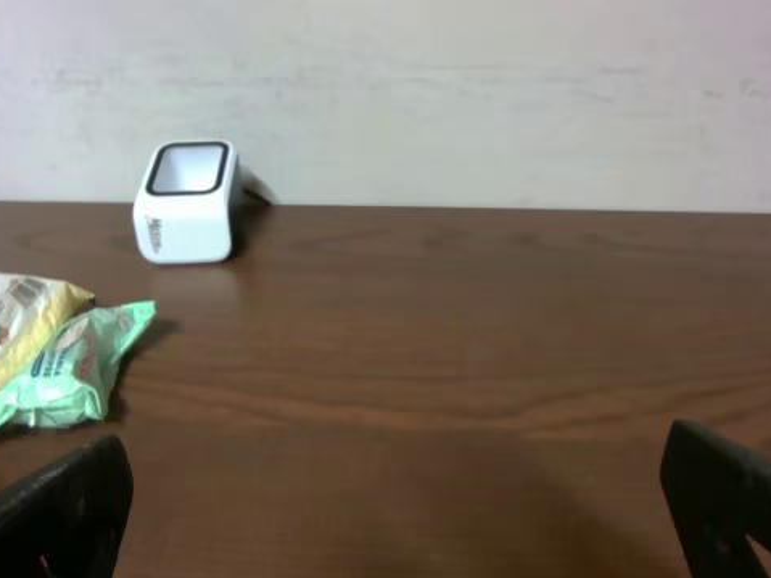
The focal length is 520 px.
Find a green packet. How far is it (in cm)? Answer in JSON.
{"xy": [57, 395], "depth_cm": 30.4}
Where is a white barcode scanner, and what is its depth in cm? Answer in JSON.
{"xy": [189, 200], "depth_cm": 47.1}
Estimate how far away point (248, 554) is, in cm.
25.2
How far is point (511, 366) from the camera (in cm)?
36.5
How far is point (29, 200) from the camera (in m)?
0.645
